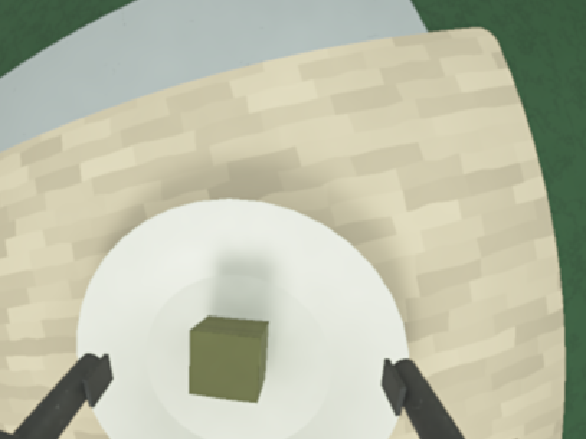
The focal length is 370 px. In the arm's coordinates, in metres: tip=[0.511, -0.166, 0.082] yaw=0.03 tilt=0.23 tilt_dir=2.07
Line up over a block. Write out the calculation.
Block: pixel (228, 359)
Going straight down, the gripper lands at: (275, 308)
Offset right in the image ~ -0.025 m
Offset up in the image ~ -0.024 m
Image right, in the arm's axes = (cos(yaw), sin(yaw)) = (cos(0.03), sin(0.03)) = (1.000, 0.030)
Image up, in the arm's axes = (-sin(yaw), cos(yaw)) = (-0.030, 1.000)
Move = offset right * image right + offset up * image up = -0.025 * (1.000, 0.030) + (-0.024) * (-0.030, 1.000) = (-0.024, -0.025) m
Goal = tip + move = (0.511, -0.166) + (-0.024, -0.025) = (0.487, -0.191) m
Length of the move = sqrt((-0.024)**2 + (-0.025)**2) = 0.035 m
Lined up before the move (within 0.02 m)? 0.035 >= 0.02, so no
